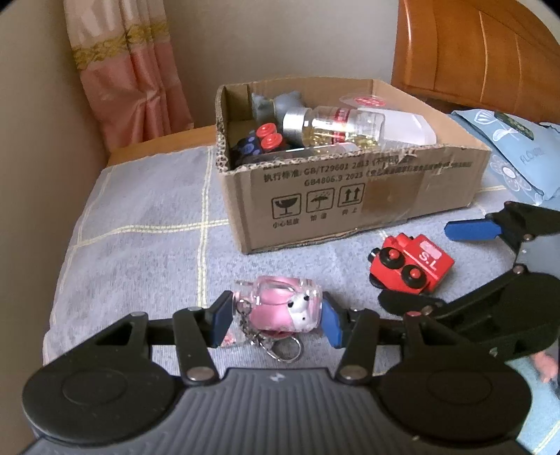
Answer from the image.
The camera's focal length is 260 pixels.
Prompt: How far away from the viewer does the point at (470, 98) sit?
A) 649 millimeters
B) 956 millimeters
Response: A)

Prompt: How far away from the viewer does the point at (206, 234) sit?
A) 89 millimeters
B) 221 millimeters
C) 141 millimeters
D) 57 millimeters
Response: B)

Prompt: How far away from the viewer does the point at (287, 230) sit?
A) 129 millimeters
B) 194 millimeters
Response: B)

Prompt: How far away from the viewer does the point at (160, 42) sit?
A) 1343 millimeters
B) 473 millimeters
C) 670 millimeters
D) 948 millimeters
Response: B)

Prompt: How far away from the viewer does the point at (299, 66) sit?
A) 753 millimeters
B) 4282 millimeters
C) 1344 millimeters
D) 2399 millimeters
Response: A)

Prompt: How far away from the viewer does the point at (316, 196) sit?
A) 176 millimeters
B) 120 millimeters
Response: A)

